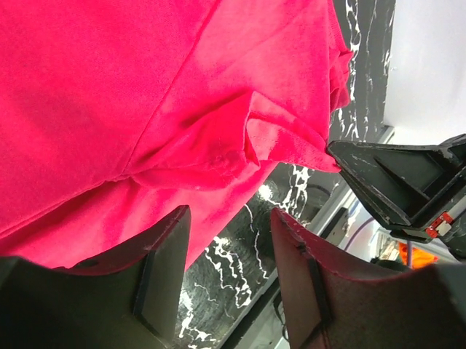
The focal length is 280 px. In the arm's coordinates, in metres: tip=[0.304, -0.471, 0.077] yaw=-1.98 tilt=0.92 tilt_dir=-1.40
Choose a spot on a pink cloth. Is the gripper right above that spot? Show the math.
Pink cloth: pixel (144, 108)
Where the gripper would land: (193, 195)
Error right in the picture ≈ -0.012 m
Error up in the picture ≈ 0.049 m
Picture right, in the arm's axes = (cos(yaw), sin(yaw)) = (cos(-1.98), sin(-1.98)) = (-0.398, -0.917)
Picture up, in the arm's axes = (-sin(yaw), cos(yaw)) = (0.917, -0.398)
Move = error right · picture right + error up · picture up = -0.012 · (-0.398, -0.917) + 0.049 · (0.917, -0.398) = (0.050, -0.008) m
Goal = tip + move = (0.304, -0.471) + (0.050, -0.008) = (0.354, -0.479) m
Distance to move = √(0.050² + (-0.008)²) = 0.051 m
Lined up (within 0.02 m)? 0.051 ≥ 0.02, so no
